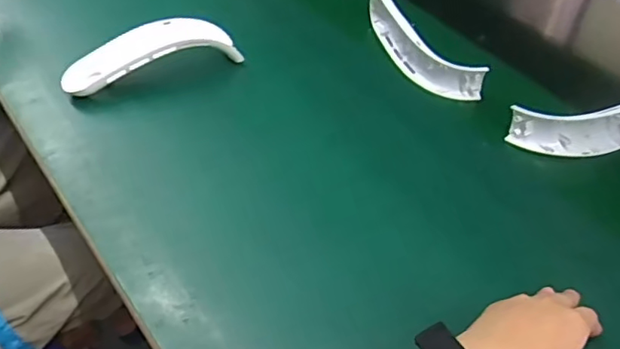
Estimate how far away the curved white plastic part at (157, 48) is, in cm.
66.5
